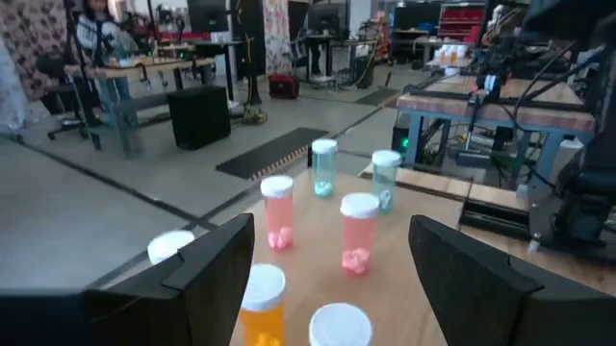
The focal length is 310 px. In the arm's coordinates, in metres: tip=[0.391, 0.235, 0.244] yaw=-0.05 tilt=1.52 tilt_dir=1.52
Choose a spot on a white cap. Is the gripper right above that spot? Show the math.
White cap: at (339, 325)
Where the gripper would land: (336, 334)
Gap right in the picture ≈ 0.002 m
Gap up in the picture ≈ 0.004 m
Picture right, in the arm's axes = (cos(yaw), sin(yaw)) = (cos(-0.05), sin(-0.05)) = (0.999, -0.050)
Picture up, in the arm's axes = (-sin(yaw), cos(yaw)) = (0.050, 0.999)
Move = gap right · picture right + gap up · picture up = 0.002 · (0.999, -0.050) + 0.004 · (0.050, 0.999) = (0.002, 0.004) m
New position = tip + move = (0.391, 0.235) + (0.002, 0.004) = (0.393, 0.239) m
Distance to move = √(0.002² + 0.004²) = 0.004 m
Lined up (within 0.02 m)? 0.004 < 0.02, so yes
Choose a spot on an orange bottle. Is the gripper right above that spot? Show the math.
Orange bottle: at (261, 303)
Where the gripper would land: (336, 334)
Gap right in the picture ≈ -0.034 m
Gap up in the picture ≈ 0.018 m
Picture right, in the arm's axes = (cos(yaw), sin(yaw)) = (cos(-0.05), sin(-0.05)) = (0.999, -0.050)
Picture up, in the arm's axes = (-sin(yaw), cos(yaw)) = (0.050, 0.999)
Move = gap right · picture right + gap up · picture up = -0.034 · (0.999, -0.050) + 0.018 · (0.050, 0.999) = (-0.033, 0.020) m
New position = tip + move = (0.391, 0.235) + (-0.033, 0.020) = (0.358, 0.255) m
Distance to move = √((-0.033)² + 0.020²) = 0.039 m
Lined up (within 0.02 m)? 0.039 ≥ 0.02, so no
